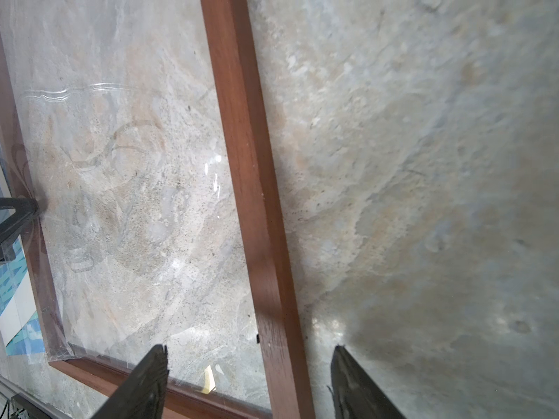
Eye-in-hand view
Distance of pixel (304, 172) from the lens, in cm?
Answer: 10.8 centimeters
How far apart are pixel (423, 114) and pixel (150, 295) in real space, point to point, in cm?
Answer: 19.0 centimeters
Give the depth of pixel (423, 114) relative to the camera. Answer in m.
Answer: 0.089 meters
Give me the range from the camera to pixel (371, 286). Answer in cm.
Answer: 9.9 centimeters
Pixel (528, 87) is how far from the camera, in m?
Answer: 0.079 meters
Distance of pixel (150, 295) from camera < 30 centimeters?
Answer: Yes
